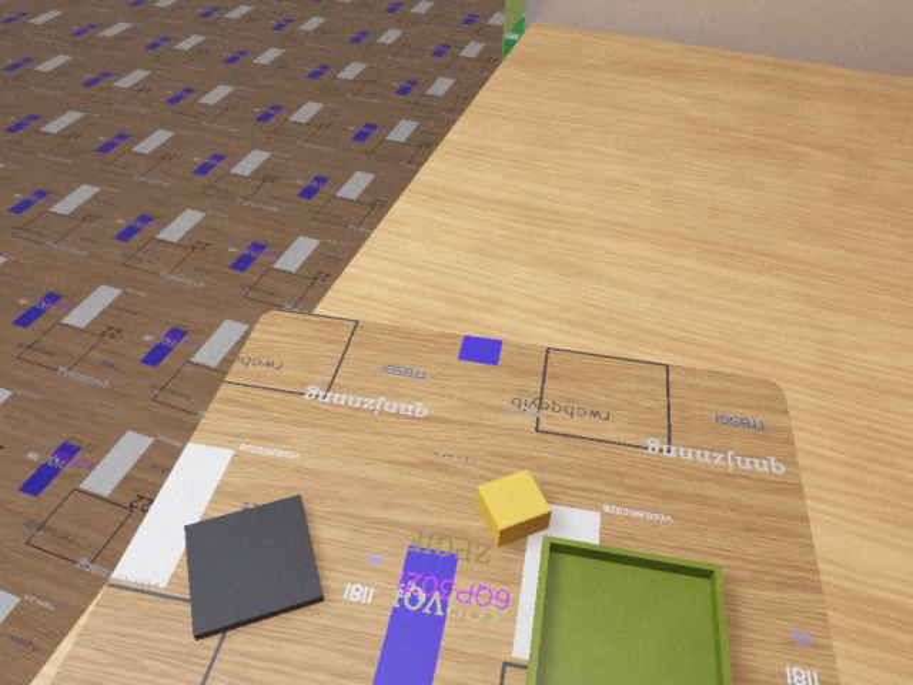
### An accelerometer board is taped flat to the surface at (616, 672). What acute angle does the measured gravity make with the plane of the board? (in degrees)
90

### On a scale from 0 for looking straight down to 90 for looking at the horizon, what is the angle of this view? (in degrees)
46

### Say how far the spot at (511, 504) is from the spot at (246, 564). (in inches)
5.8

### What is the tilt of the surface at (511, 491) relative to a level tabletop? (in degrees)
0

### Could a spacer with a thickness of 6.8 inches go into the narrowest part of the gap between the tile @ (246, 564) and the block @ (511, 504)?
No

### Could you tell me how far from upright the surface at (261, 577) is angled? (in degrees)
90

